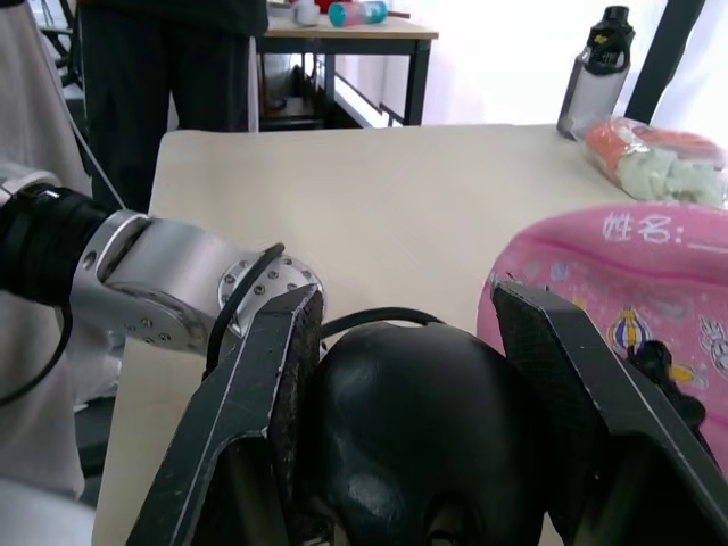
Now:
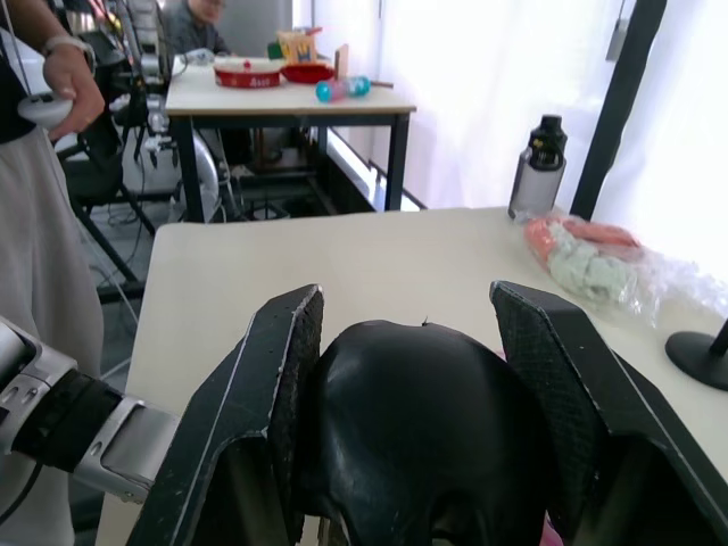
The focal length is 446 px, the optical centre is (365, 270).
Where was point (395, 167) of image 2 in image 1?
[413, 103]
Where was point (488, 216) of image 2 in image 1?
[533, 133]
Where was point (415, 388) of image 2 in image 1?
on the gripper
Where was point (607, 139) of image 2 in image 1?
[671, 46]
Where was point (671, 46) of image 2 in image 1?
out of view
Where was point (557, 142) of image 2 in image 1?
[625, 36]
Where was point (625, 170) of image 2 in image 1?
[690, 80]
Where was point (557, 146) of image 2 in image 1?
[625, 41]
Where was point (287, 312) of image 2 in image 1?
on the gripper
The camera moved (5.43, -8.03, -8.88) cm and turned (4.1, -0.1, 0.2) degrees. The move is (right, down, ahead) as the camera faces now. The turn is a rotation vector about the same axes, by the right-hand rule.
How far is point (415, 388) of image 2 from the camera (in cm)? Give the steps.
Same point in image 1: it moves with the camera, so can't triangulate
Depth by eye ≈ 6.9 cm
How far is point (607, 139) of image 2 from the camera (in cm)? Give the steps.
Same point in image 1: (671, 46)
Lens distortion: too large to triangulate
Depth by eye ≈ 90.0 cm
